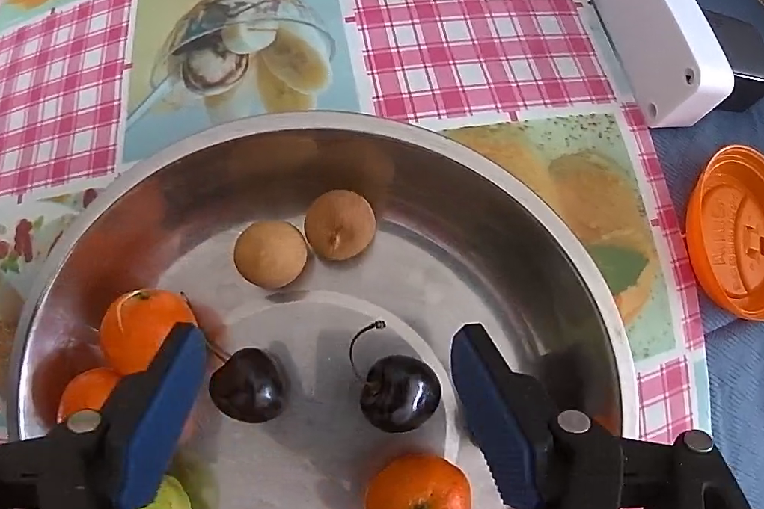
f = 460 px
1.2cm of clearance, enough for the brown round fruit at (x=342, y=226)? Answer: Nope.
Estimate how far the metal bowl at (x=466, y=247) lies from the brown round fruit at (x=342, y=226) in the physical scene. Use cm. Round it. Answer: Roughly 5cm.
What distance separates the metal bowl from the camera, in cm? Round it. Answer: Roughly 17cm.
